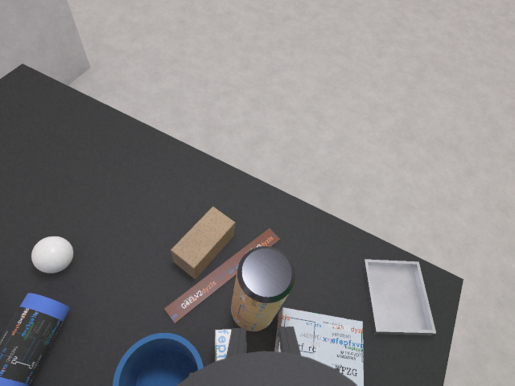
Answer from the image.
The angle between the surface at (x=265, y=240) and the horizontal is 0°.
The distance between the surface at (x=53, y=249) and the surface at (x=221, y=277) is 0.195 meters.
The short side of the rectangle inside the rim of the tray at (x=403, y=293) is 0.067 meters.
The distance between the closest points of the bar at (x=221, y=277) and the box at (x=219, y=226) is 0.006 meters.
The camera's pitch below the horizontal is 58°.
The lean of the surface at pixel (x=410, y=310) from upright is 90°.
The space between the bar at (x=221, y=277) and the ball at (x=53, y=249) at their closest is 0.124 meters.
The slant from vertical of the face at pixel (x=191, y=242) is 90°.
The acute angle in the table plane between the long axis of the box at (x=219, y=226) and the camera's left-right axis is 54°.
